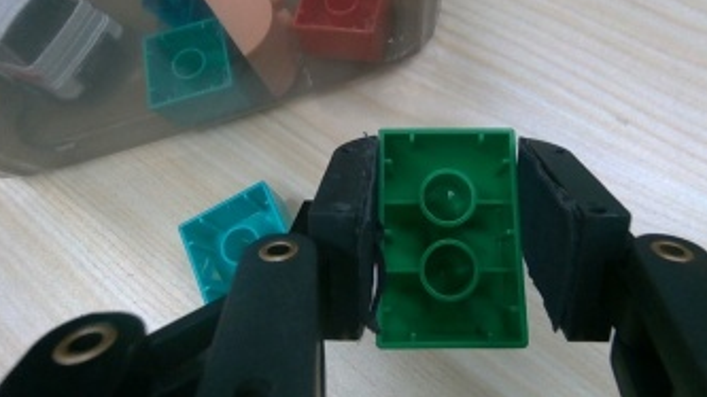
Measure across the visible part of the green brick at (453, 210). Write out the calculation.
Physical span ~ 4.4 cm
Edge pixels: (453, 130), (453, 347)
Span in the image = 347 - 130 = 217 px
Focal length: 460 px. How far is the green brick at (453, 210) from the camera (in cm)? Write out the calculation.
Depth = focal length * physical span / span in the image = 460 * 4.4 / 217 = 9.3 cm
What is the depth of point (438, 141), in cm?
10.2
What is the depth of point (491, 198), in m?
0.10
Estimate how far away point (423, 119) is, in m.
0.19
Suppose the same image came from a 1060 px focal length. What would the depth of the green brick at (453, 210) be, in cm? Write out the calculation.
Depth = focal length * physical span / span in the image = 1060 * 4.4 / 217 = 21.5 cm
